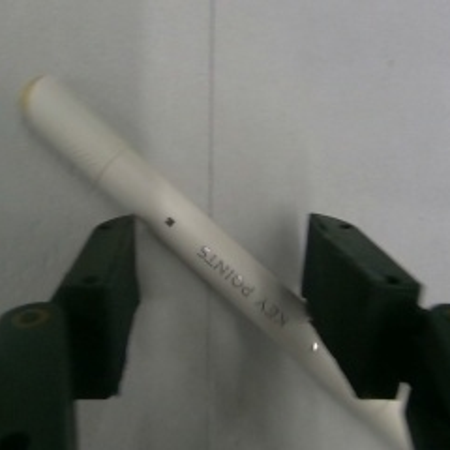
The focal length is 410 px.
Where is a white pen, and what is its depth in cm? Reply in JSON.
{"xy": [164, 205], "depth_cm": 10.2}
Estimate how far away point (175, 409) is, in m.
0.110
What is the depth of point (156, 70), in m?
0.113
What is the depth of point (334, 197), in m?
0.116
